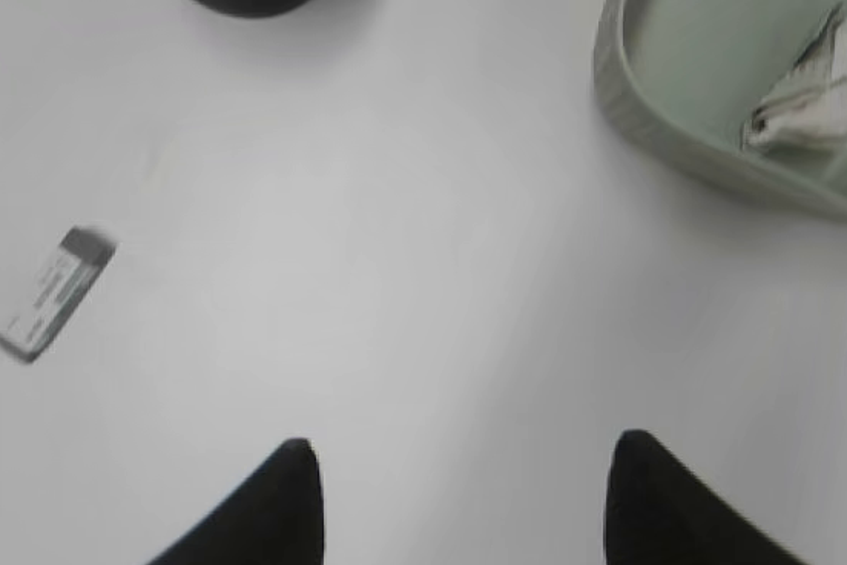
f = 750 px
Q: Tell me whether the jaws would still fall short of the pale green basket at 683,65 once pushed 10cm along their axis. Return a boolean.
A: True
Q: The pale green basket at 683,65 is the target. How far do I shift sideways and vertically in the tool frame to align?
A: Right 93mm and up 46mm.
